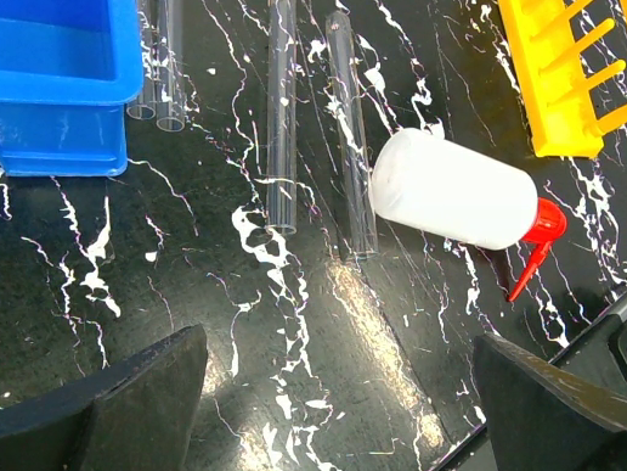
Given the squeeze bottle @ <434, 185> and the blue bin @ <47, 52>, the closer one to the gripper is the squeeze bottle.
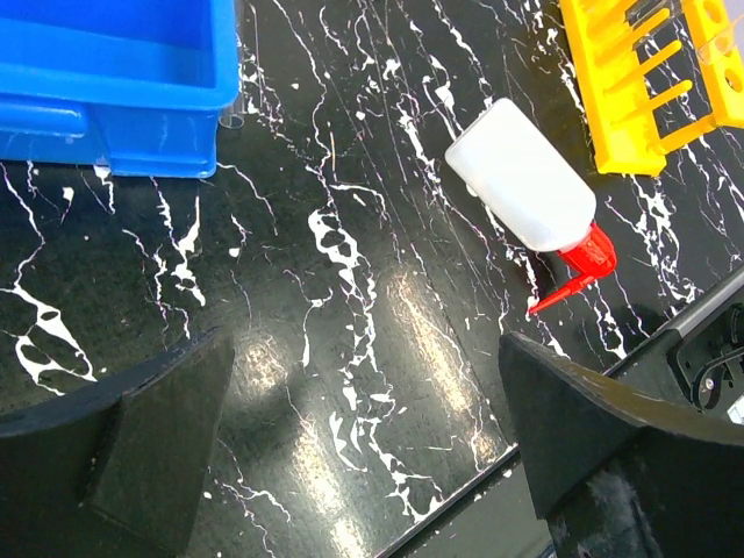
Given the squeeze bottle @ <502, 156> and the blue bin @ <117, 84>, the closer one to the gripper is the blue bin.
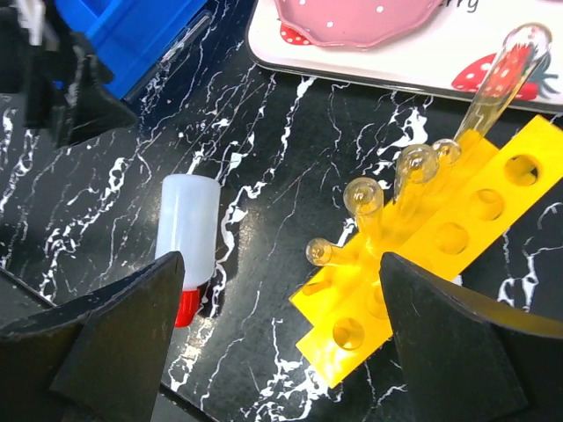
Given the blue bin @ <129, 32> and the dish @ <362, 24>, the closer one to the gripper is the dish.
